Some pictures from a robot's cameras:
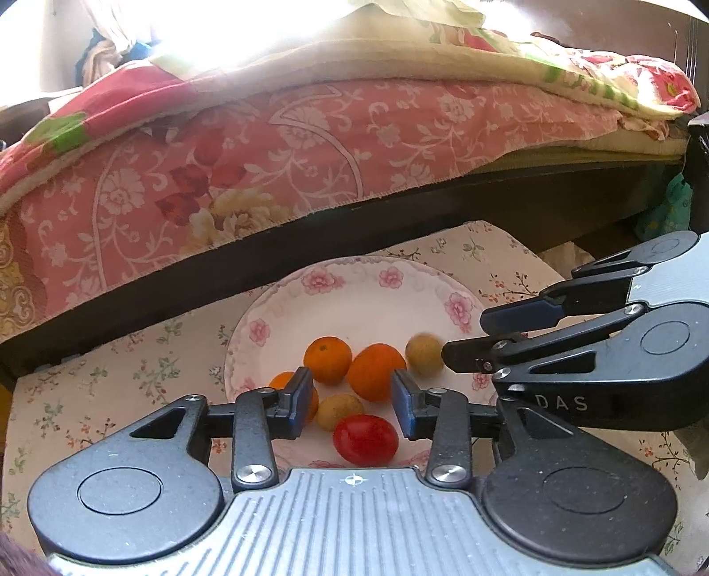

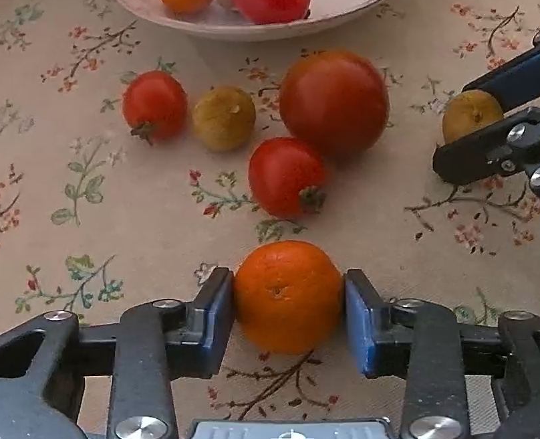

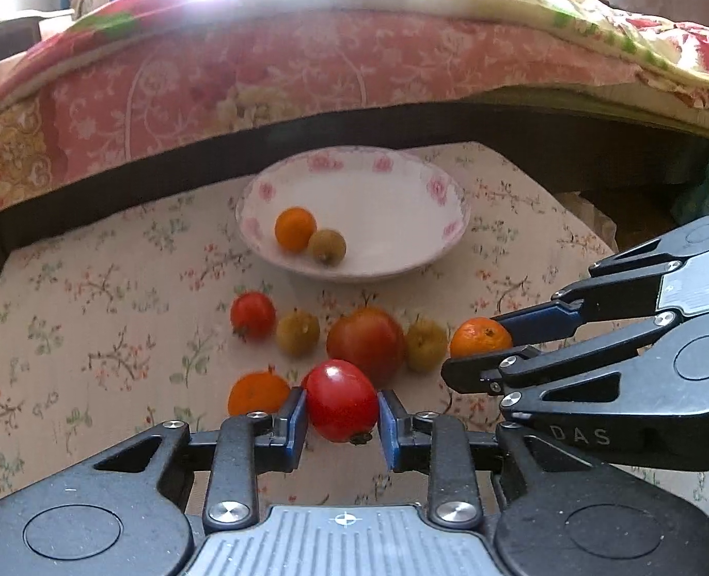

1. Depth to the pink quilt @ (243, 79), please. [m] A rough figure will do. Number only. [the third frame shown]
0.33
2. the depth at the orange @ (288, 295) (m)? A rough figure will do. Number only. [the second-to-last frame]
0.14
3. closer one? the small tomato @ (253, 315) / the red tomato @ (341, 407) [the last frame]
red tomato
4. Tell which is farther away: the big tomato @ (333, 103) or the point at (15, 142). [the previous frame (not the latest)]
point at (15, 142)
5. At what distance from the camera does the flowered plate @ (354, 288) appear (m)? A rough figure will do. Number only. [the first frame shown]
0.27
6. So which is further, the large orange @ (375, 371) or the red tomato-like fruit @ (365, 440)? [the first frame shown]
large orange
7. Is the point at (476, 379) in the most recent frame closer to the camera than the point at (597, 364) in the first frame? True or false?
false
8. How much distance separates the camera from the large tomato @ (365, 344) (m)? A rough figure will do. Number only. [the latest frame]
0.20
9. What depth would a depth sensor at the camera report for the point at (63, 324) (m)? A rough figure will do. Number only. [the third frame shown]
0.24
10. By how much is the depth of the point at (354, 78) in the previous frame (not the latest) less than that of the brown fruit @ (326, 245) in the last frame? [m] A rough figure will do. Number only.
0.08
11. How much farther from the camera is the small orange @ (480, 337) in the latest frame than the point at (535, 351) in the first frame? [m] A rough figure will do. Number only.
0.06
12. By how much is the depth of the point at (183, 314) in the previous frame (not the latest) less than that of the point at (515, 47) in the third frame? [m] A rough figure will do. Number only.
0.28
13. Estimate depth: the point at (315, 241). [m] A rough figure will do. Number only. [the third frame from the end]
0.30
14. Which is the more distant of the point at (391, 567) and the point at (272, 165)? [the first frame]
point at (272, 165)
